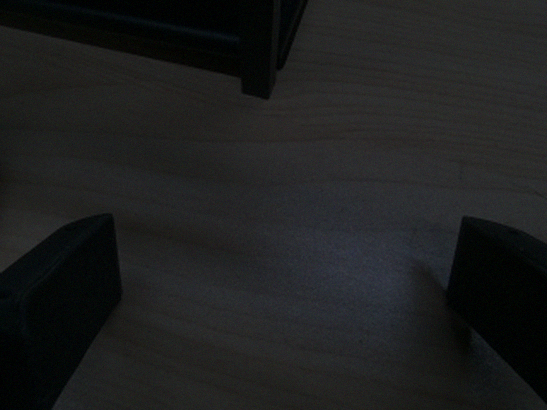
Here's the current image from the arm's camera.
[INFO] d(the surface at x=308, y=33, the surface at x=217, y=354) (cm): 16.3
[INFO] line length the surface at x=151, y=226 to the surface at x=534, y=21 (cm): 22.3
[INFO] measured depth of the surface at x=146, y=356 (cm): 12.9
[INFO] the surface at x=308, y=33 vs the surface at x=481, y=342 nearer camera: surface at x=481, y=342
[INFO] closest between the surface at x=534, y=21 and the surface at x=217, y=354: surface at x=217, y=354
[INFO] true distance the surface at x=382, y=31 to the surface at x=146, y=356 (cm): 19.1
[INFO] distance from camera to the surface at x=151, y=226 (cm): 15.0
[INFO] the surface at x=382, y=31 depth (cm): 19.9
